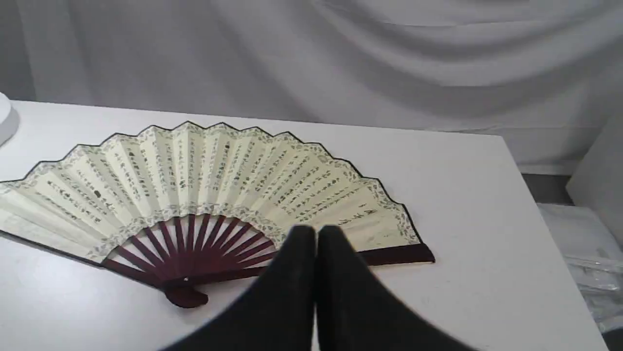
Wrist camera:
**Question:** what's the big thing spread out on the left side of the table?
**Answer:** a folding hand fan

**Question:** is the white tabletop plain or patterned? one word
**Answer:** plain

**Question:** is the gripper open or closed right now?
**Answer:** looks closed

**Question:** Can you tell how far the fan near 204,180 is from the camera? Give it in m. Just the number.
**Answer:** 0.643

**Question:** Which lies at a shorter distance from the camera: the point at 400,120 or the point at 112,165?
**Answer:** point at 112,165

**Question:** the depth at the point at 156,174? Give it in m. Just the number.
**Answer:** 0.642

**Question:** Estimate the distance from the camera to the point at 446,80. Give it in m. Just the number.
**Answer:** 1.680

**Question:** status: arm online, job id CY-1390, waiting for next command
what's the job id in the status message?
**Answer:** CY-1390

